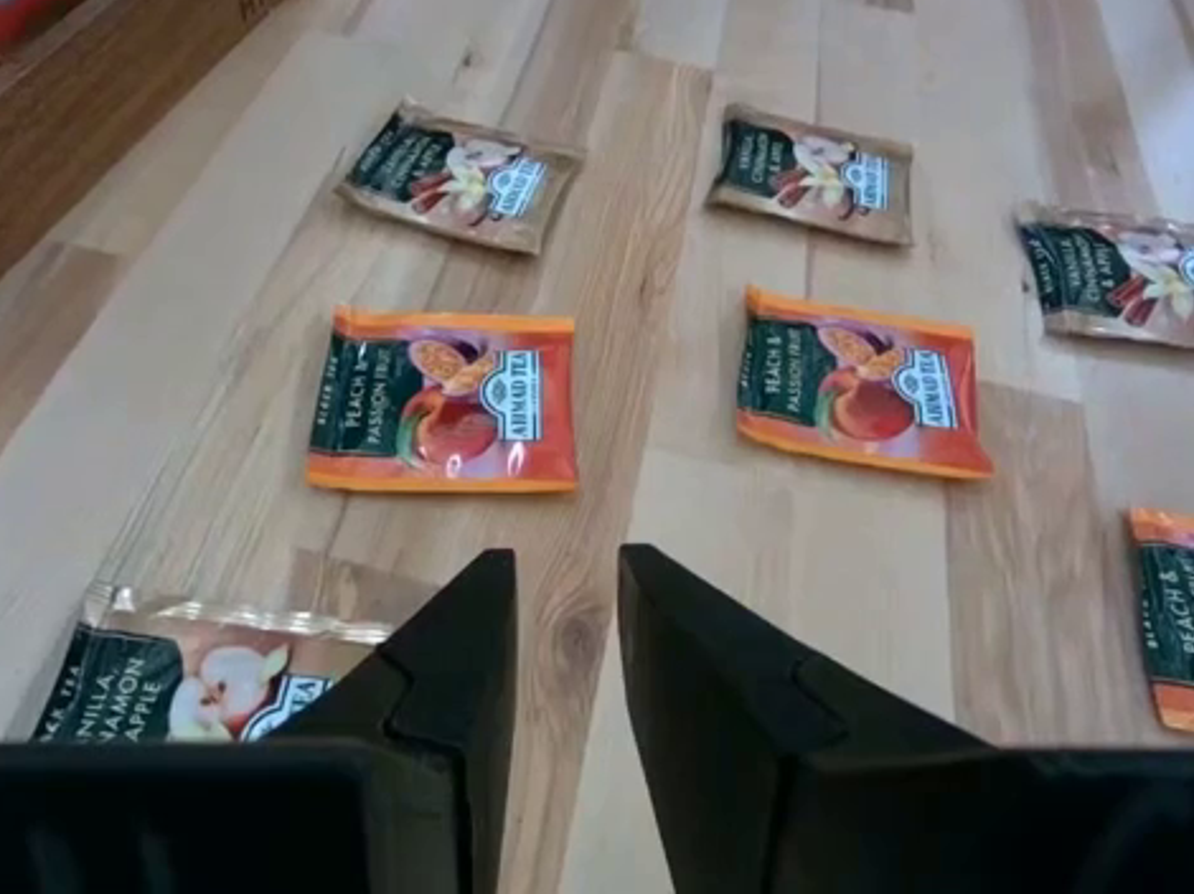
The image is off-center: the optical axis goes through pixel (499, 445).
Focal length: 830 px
### Give the orange tea sachet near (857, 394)'s coordinates in the camera frame, in inches, with axes x right, y up, z backward.
(4.3, 0.6, -9.8)

